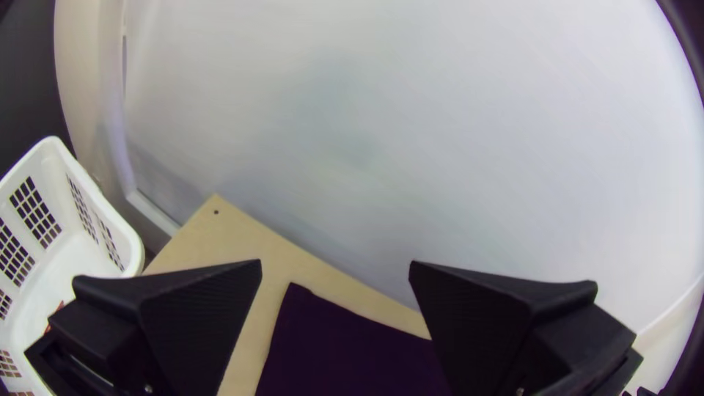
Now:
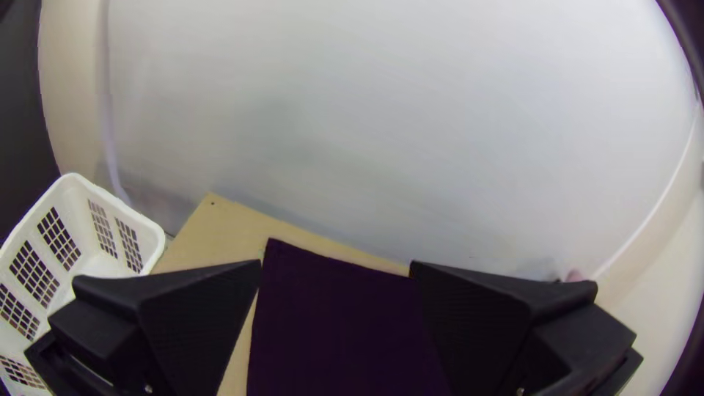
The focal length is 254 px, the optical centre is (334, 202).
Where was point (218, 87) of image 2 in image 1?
[249, 39]
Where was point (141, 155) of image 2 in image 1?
[143, 122]
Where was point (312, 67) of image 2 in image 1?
[415, 32]
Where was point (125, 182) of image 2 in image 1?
[127, 150]
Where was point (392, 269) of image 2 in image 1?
hidden
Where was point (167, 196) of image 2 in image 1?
[171, 178]
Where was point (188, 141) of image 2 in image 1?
[199, 113]
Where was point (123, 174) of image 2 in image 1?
[124, 140]
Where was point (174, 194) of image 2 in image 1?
[178, 177]
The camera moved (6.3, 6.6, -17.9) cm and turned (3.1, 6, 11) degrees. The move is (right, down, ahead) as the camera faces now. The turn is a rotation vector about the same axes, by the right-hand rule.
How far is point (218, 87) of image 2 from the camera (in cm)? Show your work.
Same point in image 1: (249, 39)
Lens distortion: too large to triangulate
Estimated depth ~ 42.7 cm
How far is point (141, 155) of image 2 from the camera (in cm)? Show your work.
Same point in image 1: (143, 122)
Lens distortion: too large to triangulate
Estimated depth ~ 55.4 cm
